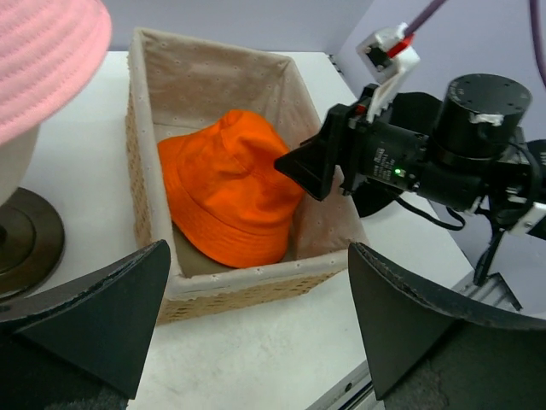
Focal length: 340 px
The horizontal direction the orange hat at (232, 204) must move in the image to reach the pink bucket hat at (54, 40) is left.
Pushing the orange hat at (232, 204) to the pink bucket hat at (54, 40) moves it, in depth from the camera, closer
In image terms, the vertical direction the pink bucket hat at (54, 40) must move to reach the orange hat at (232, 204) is down.
